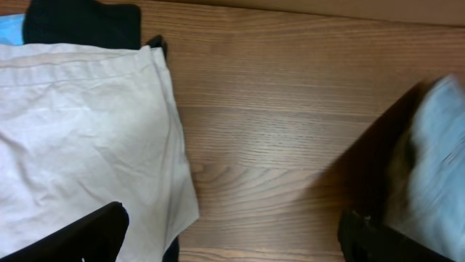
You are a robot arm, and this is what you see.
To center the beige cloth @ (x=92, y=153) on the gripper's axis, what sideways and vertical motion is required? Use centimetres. It's 19.3 cm to the left and 9.6 cm down in the gripper's frame.
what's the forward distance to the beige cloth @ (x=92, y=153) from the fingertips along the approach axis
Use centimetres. Still 20.4 cm.
